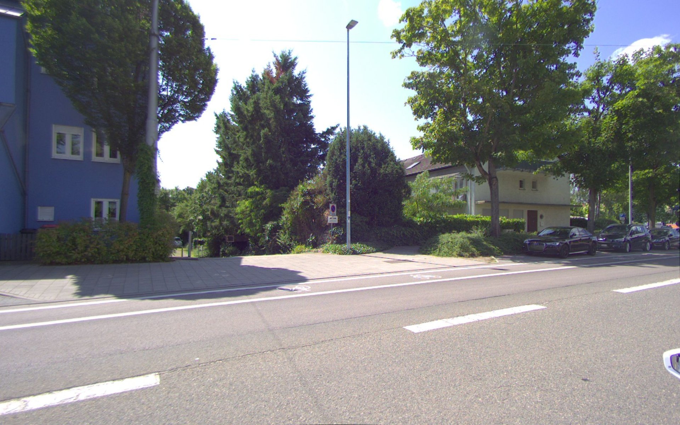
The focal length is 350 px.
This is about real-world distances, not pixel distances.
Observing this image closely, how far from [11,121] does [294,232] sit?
1544cm

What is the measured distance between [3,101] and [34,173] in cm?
252

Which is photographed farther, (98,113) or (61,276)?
(98,113)

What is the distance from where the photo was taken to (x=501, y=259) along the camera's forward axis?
1446cm

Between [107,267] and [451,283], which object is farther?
[107,267]

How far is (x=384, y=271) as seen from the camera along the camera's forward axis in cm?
1073

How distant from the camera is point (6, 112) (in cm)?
1153

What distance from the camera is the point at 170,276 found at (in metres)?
9.48

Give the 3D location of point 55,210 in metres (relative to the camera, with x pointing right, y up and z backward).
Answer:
(-11.13, 0.17, -13.49)

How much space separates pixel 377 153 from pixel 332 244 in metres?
5.75

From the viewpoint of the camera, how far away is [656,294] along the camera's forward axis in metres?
7.02

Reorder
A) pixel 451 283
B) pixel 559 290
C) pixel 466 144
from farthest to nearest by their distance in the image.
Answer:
pixel 466 144
pixel 451 283
pixel 559 290

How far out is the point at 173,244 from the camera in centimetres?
1247

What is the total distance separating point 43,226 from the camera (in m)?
12.5

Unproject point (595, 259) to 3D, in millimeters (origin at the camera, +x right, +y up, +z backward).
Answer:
(10528, -1753, -14508)

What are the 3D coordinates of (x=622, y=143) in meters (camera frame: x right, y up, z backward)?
(18.32, 4.50, -22.86)

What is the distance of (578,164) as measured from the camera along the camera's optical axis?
76.2 feet

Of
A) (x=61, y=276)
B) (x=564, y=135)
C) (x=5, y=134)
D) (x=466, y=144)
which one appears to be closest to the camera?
(x=61, y=276)

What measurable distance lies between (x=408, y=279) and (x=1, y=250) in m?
12.5

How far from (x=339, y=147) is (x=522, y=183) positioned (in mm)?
21727

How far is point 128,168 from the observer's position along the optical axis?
504 inches

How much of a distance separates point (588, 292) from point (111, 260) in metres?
13.1

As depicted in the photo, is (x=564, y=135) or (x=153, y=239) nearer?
(x=153, y=239)
